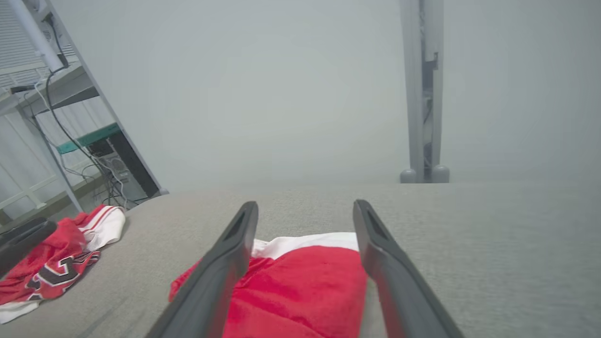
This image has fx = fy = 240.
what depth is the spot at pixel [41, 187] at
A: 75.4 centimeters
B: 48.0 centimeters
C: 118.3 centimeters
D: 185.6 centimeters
D

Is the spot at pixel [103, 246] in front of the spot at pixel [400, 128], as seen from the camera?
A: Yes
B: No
A

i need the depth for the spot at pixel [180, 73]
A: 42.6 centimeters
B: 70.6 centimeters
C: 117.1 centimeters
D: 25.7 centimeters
B

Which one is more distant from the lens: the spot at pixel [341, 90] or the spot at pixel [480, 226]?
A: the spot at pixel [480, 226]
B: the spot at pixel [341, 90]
B

